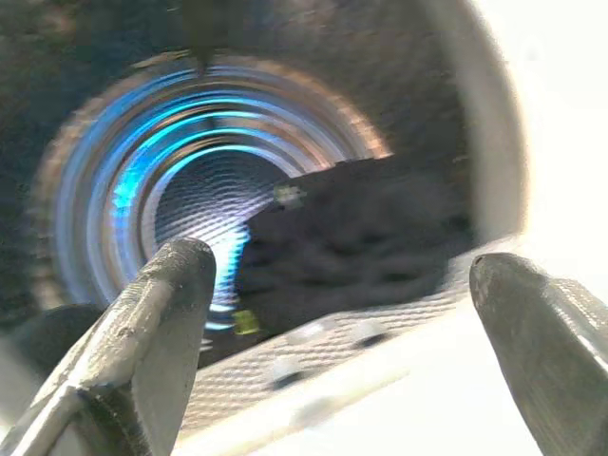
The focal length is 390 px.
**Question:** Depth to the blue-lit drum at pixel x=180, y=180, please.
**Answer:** 71.3 cm

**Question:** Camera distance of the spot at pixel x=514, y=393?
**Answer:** 8.3 cm

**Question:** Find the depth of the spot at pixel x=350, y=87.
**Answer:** 66.4 cm

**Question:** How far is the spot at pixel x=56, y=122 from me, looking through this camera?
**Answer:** 57.1 cm

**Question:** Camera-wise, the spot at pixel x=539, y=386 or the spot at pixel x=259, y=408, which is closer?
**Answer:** the spot at pixel x=539, y=386

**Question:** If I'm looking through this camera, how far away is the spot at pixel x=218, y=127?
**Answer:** 73.1 cm

